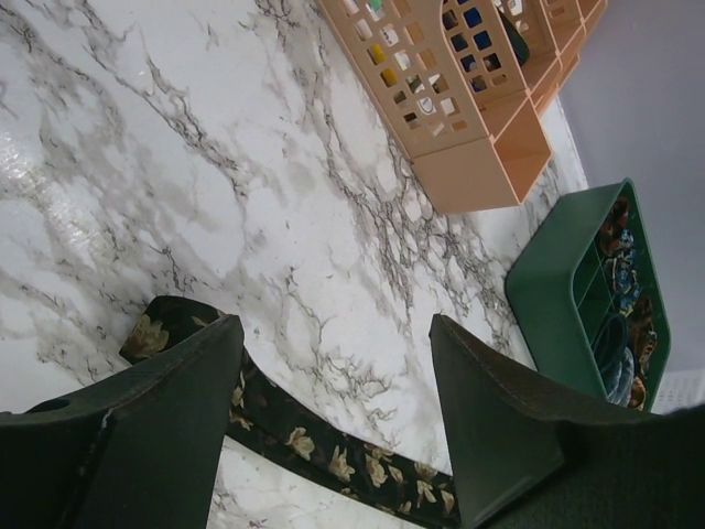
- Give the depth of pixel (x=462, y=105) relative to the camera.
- approximately 0.336 meters
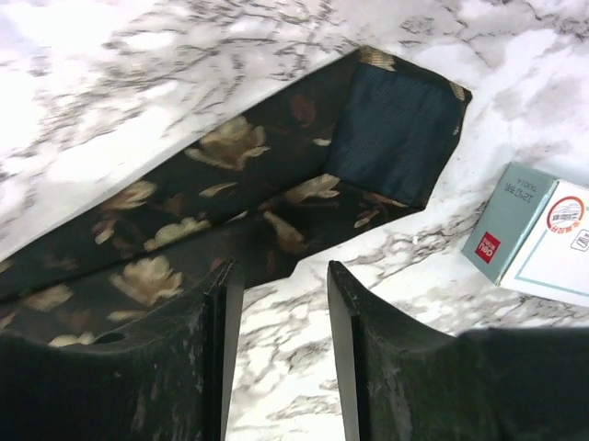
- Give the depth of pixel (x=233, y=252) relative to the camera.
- approximately 0.167 meters
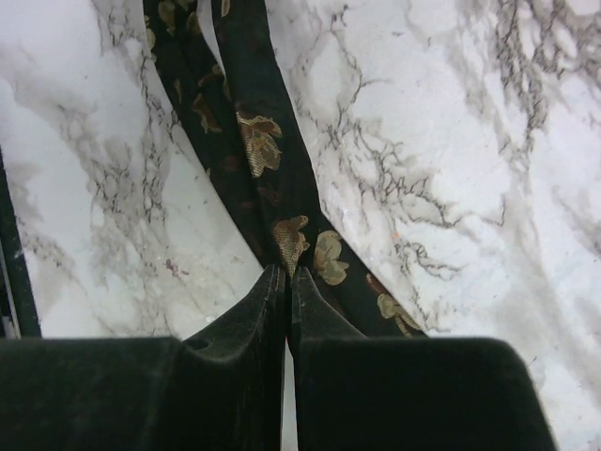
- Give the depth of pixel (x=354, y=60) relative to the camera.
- approximately 0.218 meters
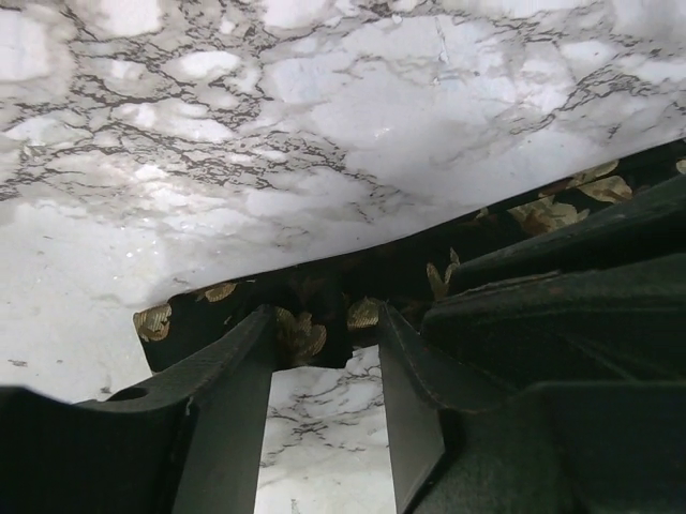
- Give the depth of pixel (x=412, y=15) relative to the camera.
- approximately 0.160 meters
